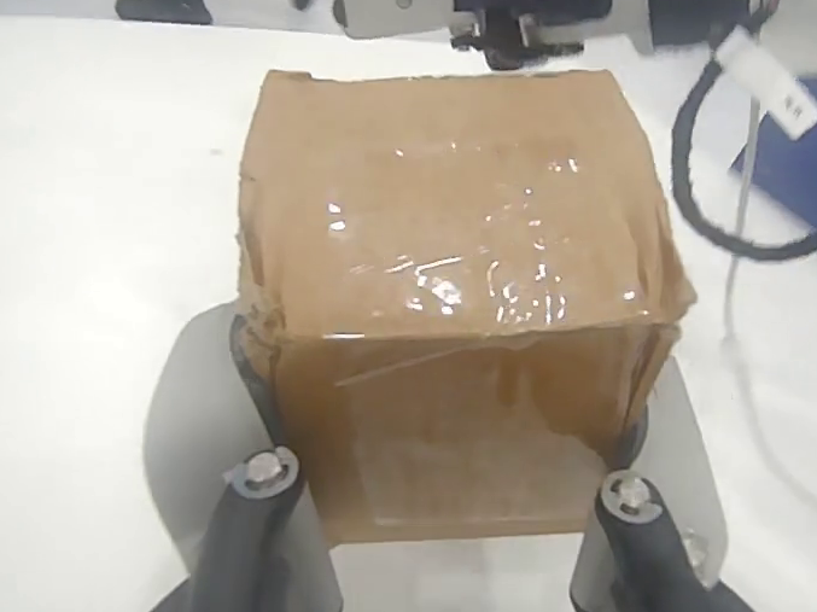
Check whether the carton measures more than 11 cm from side to side. (Y/N)

N.

